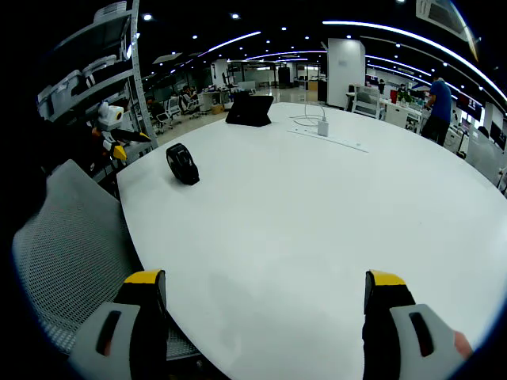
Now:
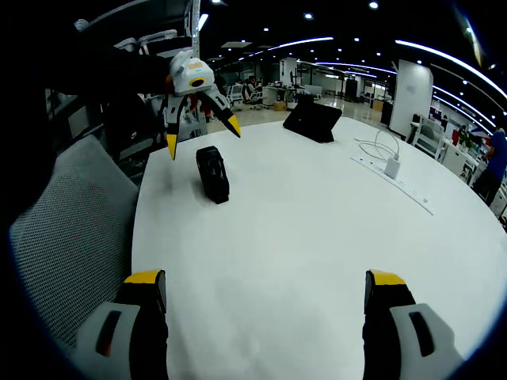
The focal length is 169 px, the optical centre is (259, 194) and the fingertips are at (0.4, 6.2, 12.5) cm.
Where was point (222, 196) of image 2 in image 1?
[194, 177]
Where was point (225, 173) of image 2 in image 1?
[192, 161]
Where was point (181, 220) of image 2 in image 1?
[164, 211]
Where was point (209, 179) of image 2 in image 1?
[181, 168]
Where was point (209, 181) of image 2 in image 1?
[181, 169]
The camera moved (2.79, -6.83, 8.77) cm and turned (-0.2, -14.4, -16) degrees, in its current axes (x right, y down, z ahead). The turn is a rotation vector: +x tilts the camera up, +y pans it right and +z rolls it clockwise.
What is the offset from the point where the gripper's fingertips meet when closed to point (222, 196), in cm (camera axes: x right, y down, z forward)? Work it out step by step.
Match in image 1: (194, 177)
Lens distortion: too large to triangulate
Depth: about 30.1 cm
Right of the camera: about -6.8 cm
Down from the camera: about 0.4 cm
Offset = (right, down, depth) - fingertips = (-6.8, 0.4, 30.1) - (0.4, 6.2, 12.5) = (-7.2, -5.8, 17.6) cm
If I closed now, would that point be between the fingertips? no
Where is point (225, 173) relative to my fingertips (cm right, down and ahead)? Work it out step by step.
Match in image 1: (192, 161)
Lens distortion: too large to triangulate
Depth: about 29.8 cm
Right of the camera: about -6.2 cm
Down from the camera: about -3.7 cm
Offset = (right, down, depth) - fingertips = (-6.2, -3.7, 29.8) - (0.4, 6.2, 12.5) = (-6.6, -9.9, 17.3) cm
If I closed now, would that point be between the fingertips? no
